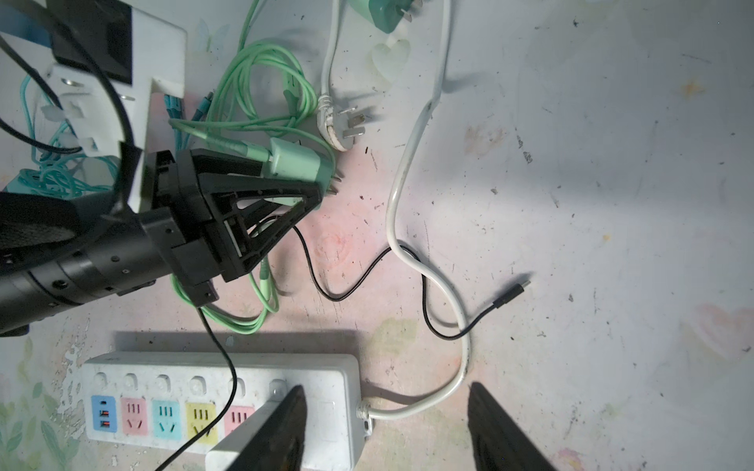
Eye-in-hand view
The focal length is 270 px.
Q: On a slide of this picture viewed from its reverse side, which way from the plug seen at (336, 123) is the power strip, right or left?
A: Right
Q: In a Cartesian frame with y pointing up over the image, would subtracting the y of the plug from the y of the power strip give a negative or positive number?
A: Negative
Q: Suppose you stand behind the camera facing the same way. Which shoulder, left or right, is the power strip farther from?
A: Right
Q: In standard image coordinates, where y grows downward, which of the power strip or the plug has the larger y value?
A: The power strip
